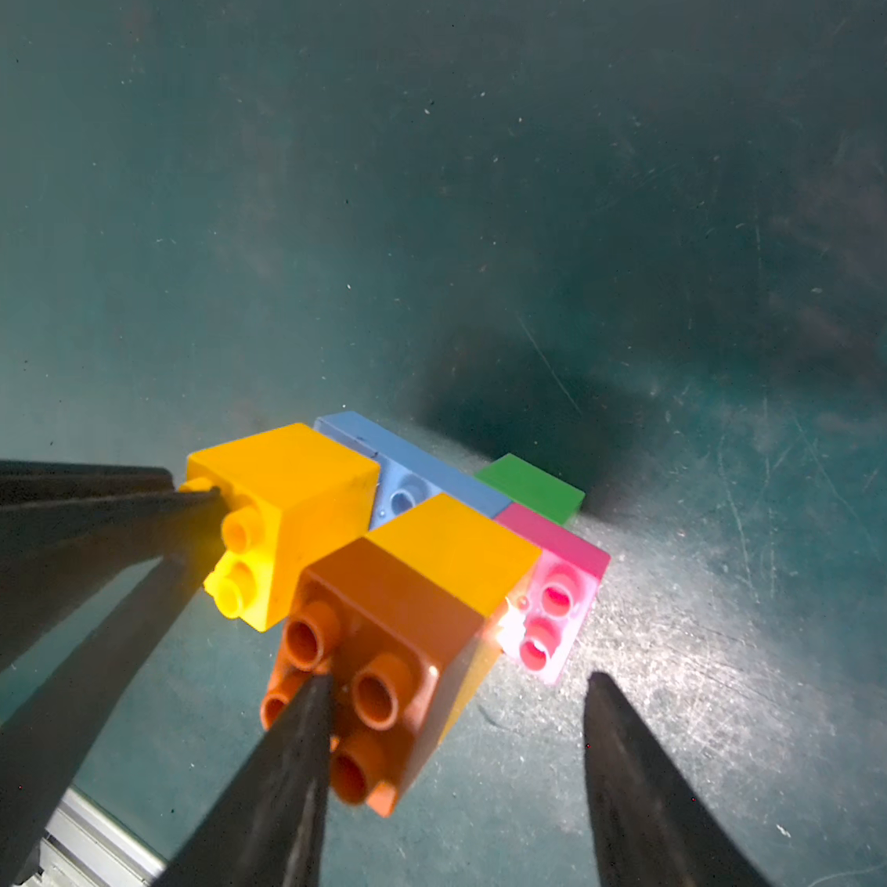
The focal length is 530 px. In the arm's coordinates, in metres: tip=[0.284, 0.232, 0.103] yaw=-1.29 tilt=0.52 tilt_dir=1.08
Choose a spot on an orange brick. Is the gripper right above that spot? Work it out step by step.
Orange brick: at (389, 624)
Going straight down, the gripper lands at: (445, 711)
Gap right in the picture ≈ -0.006 m
Gap up in the picture ≈ 0.018 m
Picture right, in the arm's axes = (cos(yaw), sin(yaw)) = (cos(-1.29), sin(-1.29)) = (0.277, -0.961)
Picture up, in the arm's axes = (-sin(yaw), cos(yaw)) = (0.961, 0.277)
Move = gap right · picture right + gap up · picture up = -0.006 · (0.277, -0.961) + 0.018 · (0.961, 0.277) = (0.016, 0.011) m
New position = tip + move = (0.284, 0.232) + (0.016, 0.011) = (0.300, 0.243) m
Distance to move = √(0.016² + 0.011²) = 0.019 m
Lined up (within 0.02 m)? 0.019 < 0.02, so yes
